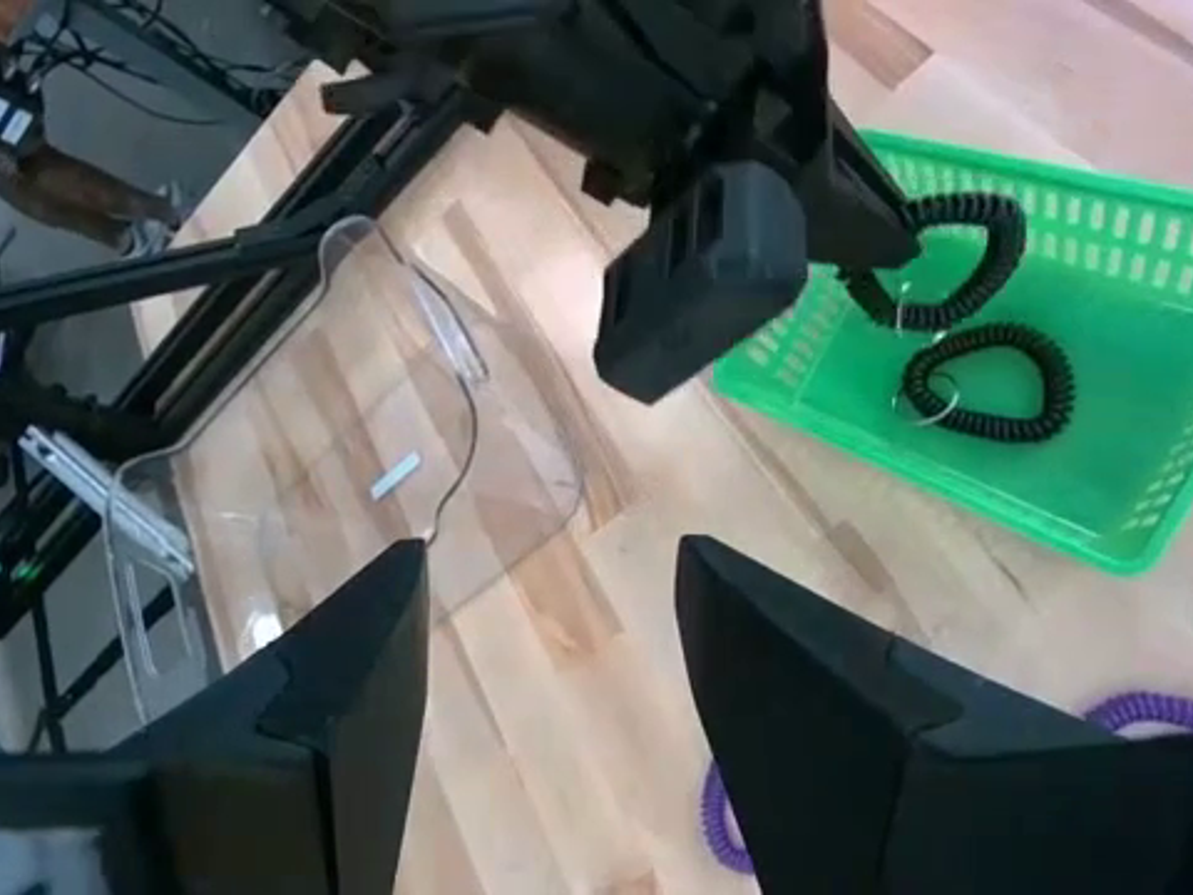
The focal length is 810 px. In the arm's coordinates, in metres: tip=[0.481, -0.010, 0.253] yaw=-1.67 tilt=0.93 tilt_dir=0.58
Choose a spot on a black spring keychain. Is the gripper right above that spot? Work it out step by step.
Black spring keychain: pixel (973, 210)
Where the gripper would land: (966, 658)
Gap right in the picture ~ 0.040 m
Gap up in the picture ~ 0.127 m
Picture right, in the arm's axes = (cos(yaw), sin(yaw)) = (cos(-1.67), sin(-1.67)) = (-0.099, -0.995)
Picture up, in the arm's axes = (-sin(yaw), cos(yaw)) = (0.995, -0.099)
Move = gap right * picture right + gap up * picture up = 0.040 * (-0.099, -0.995) + 0.127 * (0.995, -0.099) = (0.122, -0.052) m
Target = tip + move = (0.481, -0.010) + (0.122, -0.052) = (0.603, -0.062) m
Length of the move = sqrt(0.122**2 + (-0.052)**2) = 0.133 m
Lined up (within 0.02 m)? 0.133 >= 0.02, so no
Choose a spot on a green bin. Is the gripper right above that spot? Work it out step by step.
Green bin: pixel (1149, 284)
Where the gripper would land: (966, 658)
Gap right in the picture ~ 0.079 m
Gap up in the picture ~ 0.124 m
Picture right, in the arm's axes = (cos(yaw), sin(yaw)) = (cos(-1.67), sin(-1.67)) = (-0.099, -0.995)
Picture up, in the arm's axes = (-sin(yaw), cos(yaw)) = (0.995, -0.099)
Move = gap right * picture right + gap up * picture up = 0.079 * (-0.099, -0.995) + 0.124 * (0.995, -0.099) = (0.116, -0.091) m
Target = tip + move = (0.481, -0.010) + (0.116, -0.091) = (0.597, -0.101) m
Length of the move = sqrt(0.116**2 + (-0.091)**2) = 0.147 m
Lined up (within 0.02 m)? 0.147 >= 0.02, so no
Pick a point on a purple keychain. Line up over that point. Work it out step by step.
Purple keychain: pixel (1144, 707)
Where the gripper would land: (966, 658)
Gap right in the picture ~ 0.049 m
Gap up in the picture ~ -0.017 m
Picture right, in the arm's axes = (cos(yaw), sin(yaw)) = (cos(-1.67), sin(-1.67)) = (-0.099, -0.995)
Picture up, in the arm's axes = (-sin(yaw), cos(yaw)) = (0.995, -0.099)
Move = gap right * picture right + gap up * picture up = 0.049 * (-0.099, -0.995) + (-0.017) * (0.995, -0.099) = (-0.022, -0.047) m
Target = tip + move = (0.481, -0.010) + (-0.022, -0.047) = (0.459, -0.057) m
Length of the move = sqrt((-0.022)**2 + (-0.047)**2) = 0.052 m
Already lined up (within 0.02 m)? 0.052 >= 0.02, so no
